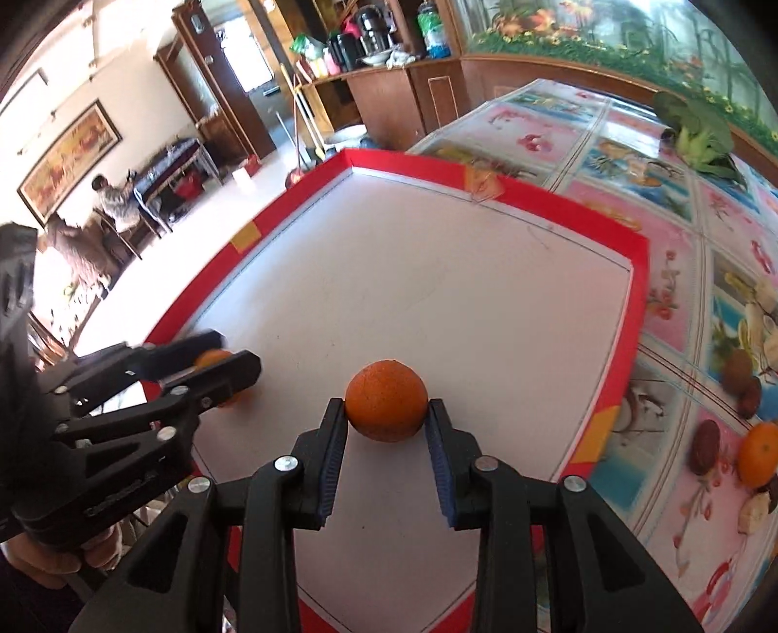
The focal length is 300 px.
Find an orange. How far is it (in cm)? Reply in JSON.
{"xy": [384, 396], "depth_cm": 10.5}
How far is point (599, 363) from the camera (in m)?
0.115
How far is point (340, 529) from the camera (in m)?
0.107
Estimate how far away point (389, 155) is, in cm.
20.4
